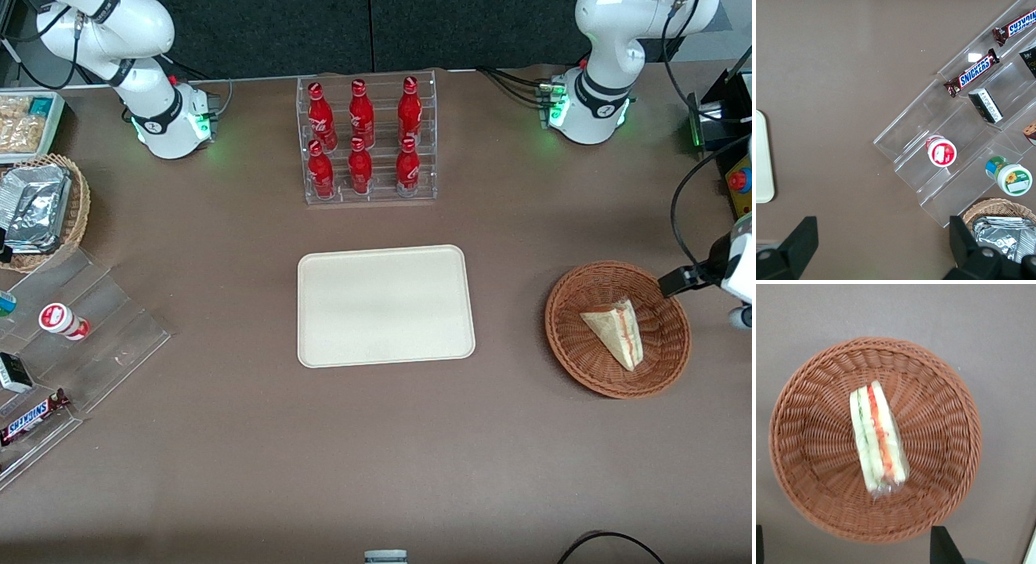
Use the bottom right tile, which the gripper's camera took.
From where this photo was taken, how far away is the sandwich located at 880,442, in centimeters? 34.1 centimeters
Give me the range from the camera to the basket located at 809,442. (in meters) 0.428 meters
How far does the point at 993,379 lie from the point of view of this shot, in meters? 0.438 meters
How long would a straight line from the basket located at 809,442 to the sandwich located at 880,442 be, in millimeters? 143 millimeters
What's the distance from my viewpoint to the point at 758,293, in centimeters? 39.9 centimeters
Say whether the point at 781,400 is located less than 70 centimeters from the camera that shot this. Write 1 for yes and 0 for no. 1
